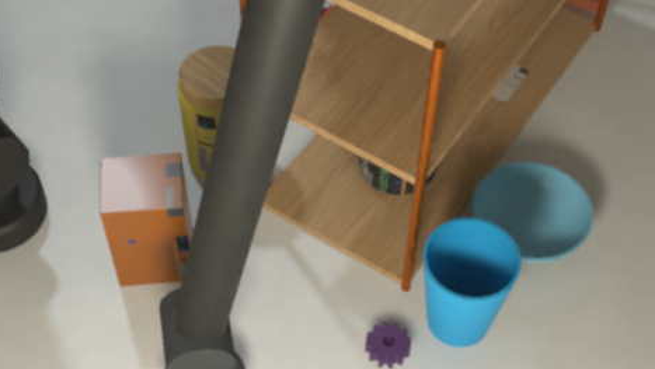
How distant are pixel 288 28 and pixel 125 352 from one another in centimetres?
48.0

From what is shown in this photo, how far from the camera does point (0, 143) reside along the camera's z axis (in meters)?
0.94

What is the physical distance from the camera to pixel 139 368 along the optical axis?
0.96 m

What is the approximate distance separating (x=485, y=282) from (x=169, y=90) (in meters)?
0.41

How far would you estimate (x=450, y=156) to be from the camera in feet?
3.60

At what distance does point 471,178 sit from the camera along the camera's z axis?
1079 millimetres

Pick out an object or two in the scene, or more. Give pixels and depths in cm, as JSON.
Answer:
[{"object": "box", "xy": [146, 218], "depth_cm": 92.5}, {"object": "cup", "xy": [471, 272], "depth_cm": 98.0}, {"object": "gear", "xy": [385, 351], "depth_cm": 95.4}, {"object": "bowl", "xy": [536, 209], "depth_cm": 106.3}]

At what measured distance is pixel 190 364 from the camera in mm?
832

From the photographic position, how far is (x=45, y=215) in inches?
41.29

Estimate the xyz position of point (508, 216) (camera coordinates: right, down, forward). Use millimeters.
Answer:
(179, 32, 1057)

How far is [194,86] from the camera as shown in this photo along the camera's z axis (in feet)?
3.25

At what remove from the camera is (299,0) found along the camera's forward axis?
564mm

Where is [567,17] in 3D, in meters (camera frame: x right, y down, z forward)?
(0.271, -0.189, 1.220)
